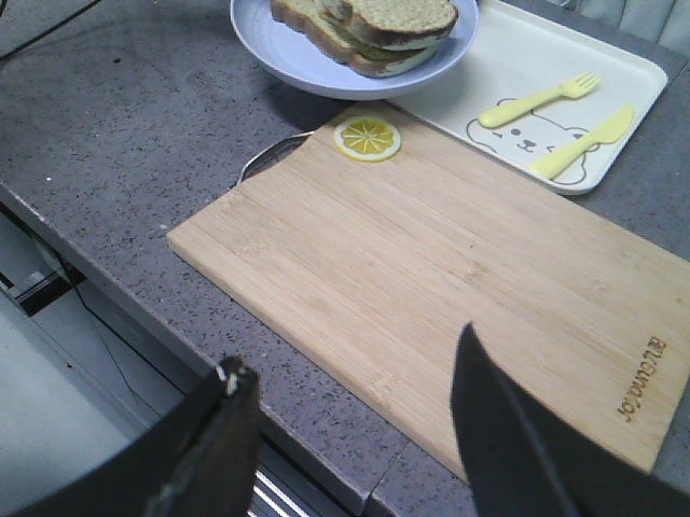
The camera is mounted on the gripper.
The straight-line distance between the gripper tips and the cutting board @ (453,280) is 26 cm.
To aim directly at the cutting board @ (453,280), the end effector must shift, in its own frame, down.
